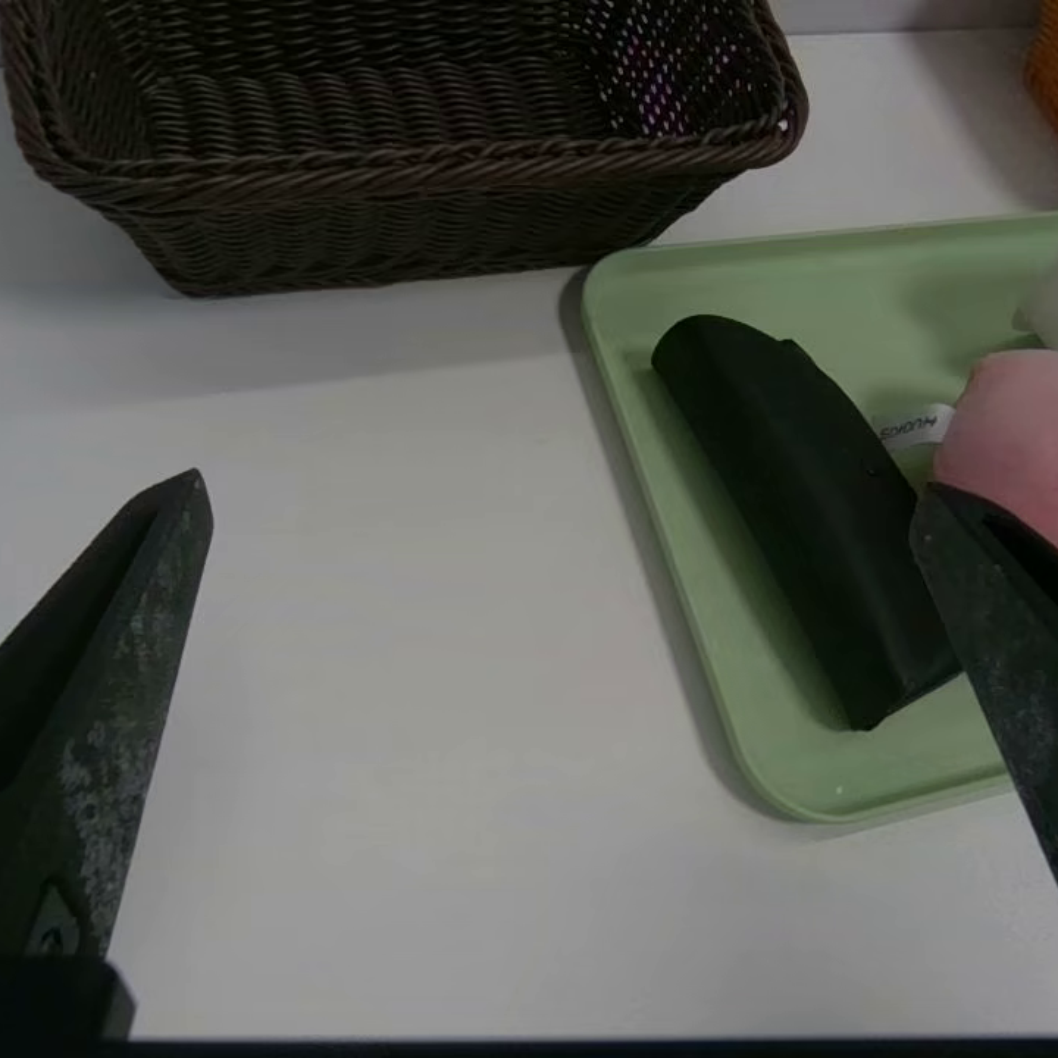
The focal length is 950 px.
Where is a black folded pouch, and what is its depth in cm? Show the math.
Location: (810, 500)
Opposite edges: (723, 318), (926, 691)
Size in the image = sqrt((926 - 723)^2 + (691 - 318)^2) = 425 px
True size ≈ 16.7 cm
Depth = focal length * true size / size in the image = 950 * 16.7 / 425 = 37.3 cm
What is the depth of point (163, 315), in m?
0.413
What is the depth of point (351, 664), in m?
0.349
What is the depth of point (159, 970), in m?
0.295
